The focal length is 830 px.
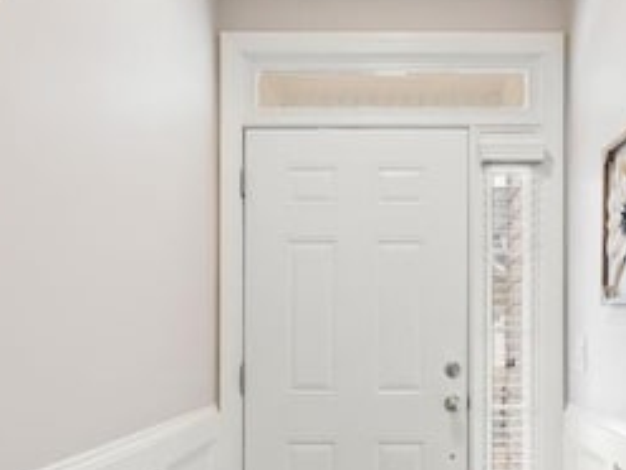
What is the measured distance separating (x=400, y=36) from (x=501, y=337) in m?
1.26

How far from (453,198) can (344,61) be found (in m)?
0.71

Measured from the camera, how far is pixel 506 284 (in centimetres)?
330

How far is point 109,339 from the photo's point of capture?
205 cm

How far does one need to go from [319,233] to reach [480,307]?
2.31 feet

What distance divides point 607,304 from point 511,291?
0.71m

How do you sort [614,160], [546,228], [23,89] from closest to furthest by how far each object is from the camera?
[23,89] → [614,160] → [546,228]

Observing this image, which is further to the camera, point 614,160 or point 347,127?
point 347,127

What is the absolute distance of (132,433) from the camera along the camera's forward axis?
2.18m

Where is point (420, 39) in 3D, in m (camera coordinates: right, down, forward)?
(0.44, -0.77, 3.38)

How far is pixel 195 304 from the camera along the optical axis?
117 inches

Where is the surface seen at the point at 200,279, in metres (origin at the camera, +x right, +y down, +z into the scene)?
(-0.40, 0.17, 3.08)

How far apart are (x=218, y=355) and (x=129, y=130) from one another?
49.2 inches

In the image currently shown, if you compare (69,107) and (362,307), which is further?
(362,307)

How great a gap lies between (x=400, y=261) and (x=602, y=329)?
0.90 meters

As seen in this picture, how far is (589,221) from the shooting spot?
2871 mm

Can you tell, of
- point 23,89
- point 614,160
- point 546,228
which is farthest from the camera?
point 546,228

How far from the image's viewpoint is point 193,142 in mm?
3008

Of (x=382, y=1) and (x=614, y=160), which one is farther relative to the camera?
(x=382, y=1)

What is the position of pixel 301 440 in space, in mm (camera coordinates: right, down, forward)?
(-40, 823, 3274)

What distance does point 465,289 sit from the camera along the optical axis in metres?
3.26

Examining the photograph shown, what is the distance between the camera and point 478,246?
10.8 feet

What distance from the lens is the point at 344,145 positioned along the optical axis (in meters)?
3.36
